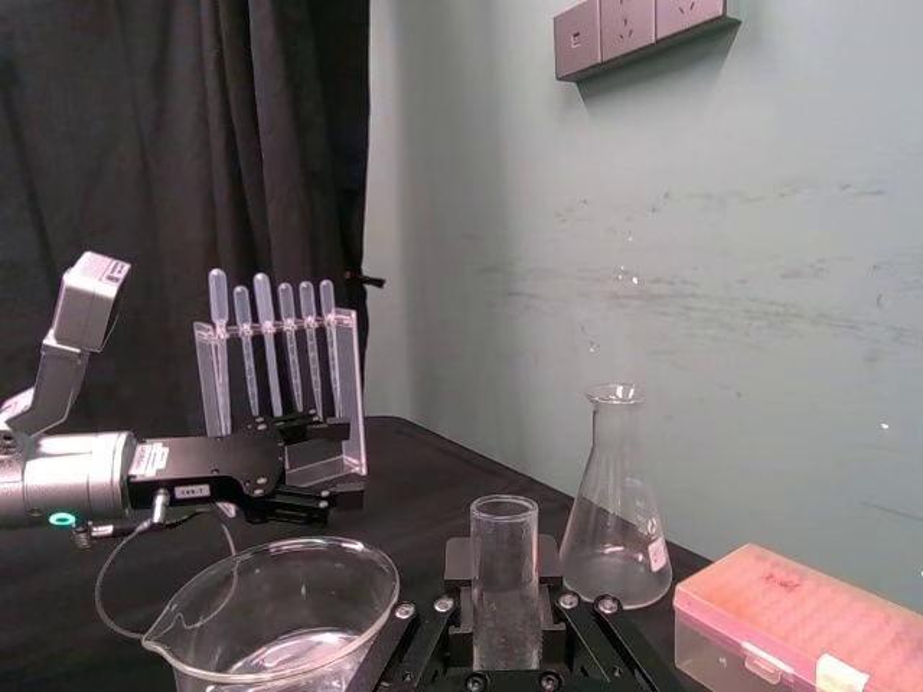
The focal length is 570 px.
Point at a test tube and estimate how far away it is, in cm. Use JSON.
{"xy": [517, 587], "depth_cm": 14.4}
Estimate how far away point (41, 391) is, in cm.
31.8
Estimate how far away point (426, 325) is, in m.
1.334
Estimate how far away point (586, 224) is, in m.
0.878
